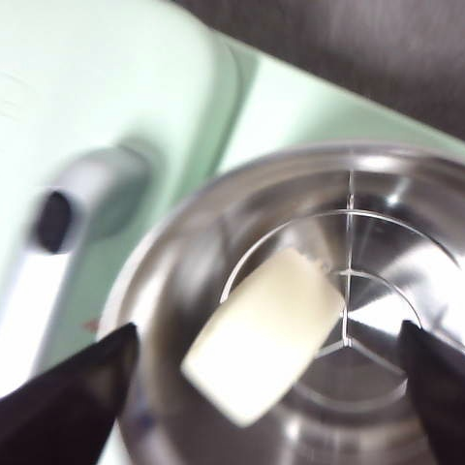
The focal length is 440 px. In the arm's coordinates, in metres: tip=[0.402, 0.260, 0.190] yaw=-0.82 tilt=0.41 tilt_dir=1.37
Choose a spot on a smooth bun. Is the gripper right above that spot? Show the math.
Smooth bun: at (251, 354)
Going straight down, the gripper lands at: (287, 317)
Gap right in the image ~ -0.012 m
Gap up in the image ~ -0.012 m
Image right, in the arm's axes = (cos(yaw), sin(yaw)) = (cos(-0.82), sin(-0.82)) = (0.682, -0.731)
Image up, in the arm's axes = (-sin(yaw), cos(yaw)) = (0.731, 0.682)
Move = gap right * image right + gap up * image up = -0.012 * (0.682, -0.731) + (-0.012) * (0.731, 0.682) = (-0.017, 0.001) m
Goal = tip + move = (0.402, 0.260) + (-0.017, 0.001) = (0.385, 0.261) m
Distance to move = sqrt((-0.017)**2 + 0.001**2) = 0.017 m
Lined up (within 0.02 m)? 0.017 < 0.02, so yes
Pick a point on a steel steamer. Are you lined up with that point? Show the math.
Steel steamer: at (406, 271)
Going straight down, the gripper lands at: (287, 317)
Gap right in the image ~ 0.039 m
Gap up in the image ~ 0.014 m
Image right, in the arm's axes = (cos(yaw), sin(yaw)) = (cos(-0.82), sin(-0.82)) = (0.682, -0.731)
Image up, in the arm's axes = (-sin(yaw), cos(yaw)) = (0.731, 0.682)
Move = gap right * image right + gap up * image up = 0.039 * (0.682, -0.731) + 0.014 * (0.731, 0.682) = (0.037, -0.019) m
Goal = tip + move = (0.402, 0.260) + (0.037, -0.019) = (0.439, 0.241) m
Distance to move = sqrt(0.037**2 + (-0.019)**2) = 0.042 m
Lined up (within 0.02 m)? 0.042 >= 0.02, so no
